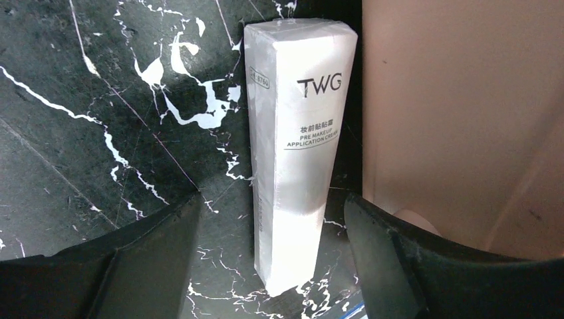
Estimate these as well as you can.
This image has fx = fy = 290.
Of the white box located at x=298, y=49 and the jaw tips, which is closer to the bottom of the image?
The jaw tips are nearer the bottom of the image than the white box located at x=298, y=49.
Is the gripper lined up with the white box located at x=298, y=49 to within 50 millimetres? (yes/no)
no
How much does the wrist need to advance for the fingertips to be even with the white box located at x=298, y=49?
Measured along the approach axis, the fingertips are short of the white box located at x=298, y=49 by 0.7 centimetres.
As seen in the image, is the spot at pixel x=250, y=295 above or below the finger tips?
The spot at pixel x=250, y=295 appears below the finger tips in the image.
